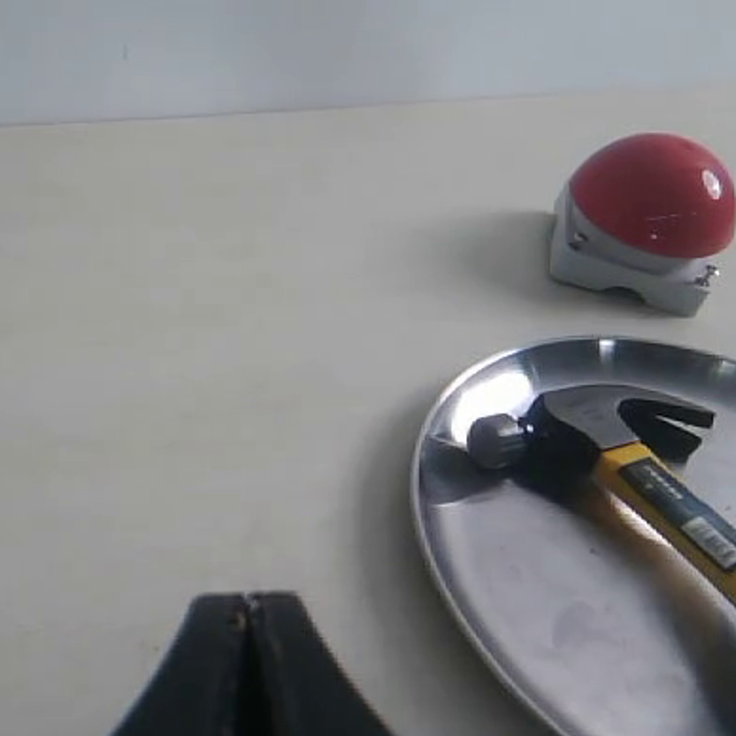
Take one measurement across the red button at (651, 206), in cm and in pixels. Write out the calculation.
Real size ≈ 6.9 cm
Edges: (641, 249), (670, 135)
Size in the image = √((670 - 641)² + (249 - 135)²) = 118 px
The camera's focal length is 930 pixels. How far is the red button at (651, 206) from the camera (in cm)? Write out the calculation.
Distance from the camera = focal length × real size / size in the image = 930 × 6.9 / 118 = 54.4 cm
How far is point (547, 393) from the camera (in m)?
0.436
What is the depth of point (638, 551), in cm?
39.2
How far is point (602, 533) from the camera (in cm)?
39.7
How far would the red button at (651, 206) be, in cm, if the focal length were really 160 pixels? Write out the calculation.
Distance from the camera = focal length × real size / size in the image = 160 × 6.9 / 118 = 9.4 cm
